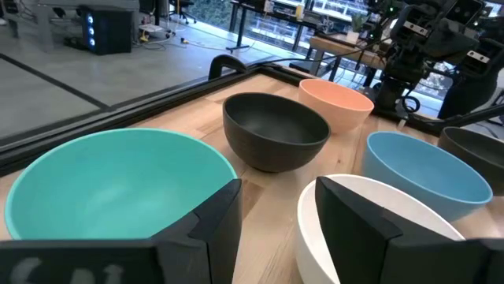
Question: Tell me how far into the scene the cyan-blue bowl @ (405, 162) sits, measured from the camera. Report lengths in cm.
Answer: The cyan-blue bowl @ (405, 162) sits about 39.9 cm away.

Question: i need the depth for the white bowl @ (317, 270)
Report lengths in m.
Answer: 0.170 m or so.

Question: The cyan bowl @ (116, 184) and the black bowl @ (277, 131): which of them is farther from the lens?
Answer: That's the black bowl.

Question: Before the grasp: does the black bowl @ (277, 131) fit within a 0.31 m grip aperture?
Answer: Yes.

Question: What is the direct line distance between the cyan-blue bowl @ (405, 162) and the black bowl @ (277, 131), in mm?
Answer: Straight line: 207 mm.

